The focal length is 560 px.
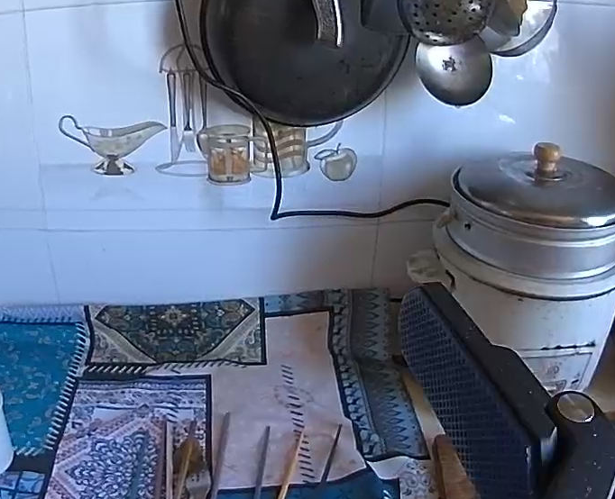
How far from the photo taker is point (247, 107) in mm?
617

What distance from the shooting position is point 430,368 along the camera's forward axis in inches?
4.58

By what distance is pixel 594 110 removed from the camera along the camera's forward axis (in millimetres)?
726

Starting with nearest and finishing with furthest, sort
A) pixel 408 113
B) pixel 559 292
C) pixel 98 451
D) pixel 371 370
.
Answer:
1. pixel 559 292
2. pixel 98 451
3. pixel 408 113
4. pixel 371 370

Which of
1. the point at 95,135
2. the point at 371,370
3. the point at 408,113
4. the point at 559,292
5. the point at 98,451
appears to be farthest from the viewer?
the point at 371,370

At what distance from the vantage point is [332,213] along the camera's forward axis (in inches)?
28.65

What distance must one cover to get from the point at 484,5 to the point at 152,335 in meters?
0.596

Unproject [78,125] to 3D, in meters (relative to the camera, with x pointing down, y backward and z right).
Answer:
(-0.148, -0.625, -0.279)

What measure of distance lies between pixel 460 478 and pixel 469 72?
437 mm

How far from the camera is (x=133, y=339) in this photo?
75.1 centimetres

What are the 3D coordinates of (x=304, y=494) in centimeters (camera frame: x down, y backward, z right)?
(25.8, -54.9, 1.0)

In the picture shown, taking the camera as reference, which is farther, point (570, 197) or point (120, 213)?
point (120, 213)

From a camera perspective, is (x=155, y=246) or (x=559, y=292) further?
(x=155, y=246)

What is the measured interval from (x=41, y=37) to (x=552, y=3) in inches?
24.20

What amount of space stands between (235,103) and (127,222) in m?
0.216

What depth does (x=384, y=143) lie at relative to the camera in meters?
0.696

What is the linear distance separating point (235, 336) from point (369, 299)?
19.0cm

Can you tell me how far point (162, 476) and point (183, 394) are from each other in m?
0.141

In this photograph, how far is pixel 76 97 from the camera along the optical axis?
60.9 cm

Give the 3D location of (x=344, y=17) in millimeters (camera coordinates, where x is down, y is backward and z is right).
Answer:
(-236, -544, 46)

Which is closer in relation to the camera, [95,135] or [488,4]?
[488,4]

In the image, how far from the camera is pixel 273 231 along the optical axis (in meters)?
0.728

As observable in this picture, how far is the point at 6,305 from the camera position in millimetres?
723
